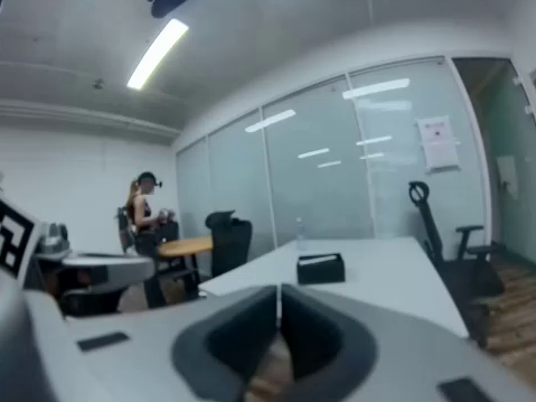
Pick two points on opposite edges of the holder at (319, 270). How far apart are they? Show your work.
True span ≈ 19.7 cm
Opposite edges: (296, 270), (344, 267)
Span in pixels = √((344 - 296)² + (270 - 267)²) = 48 px
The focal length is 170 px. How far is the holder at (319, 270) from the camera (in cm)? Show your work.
Distance from the camera = focal length · true span / span in pixels = 170 · 19.7 / 48 = 69.8 cm
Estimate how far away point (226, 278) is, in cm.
80.6
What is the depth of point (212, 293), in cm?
65.2
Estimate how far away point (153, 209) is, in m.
2.899
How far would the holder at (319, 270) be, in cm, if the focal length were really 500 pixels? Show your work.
Distance from the camera = focal length · true span / span in pixels = 500 · 19.7 / 48 = 205.2 cm
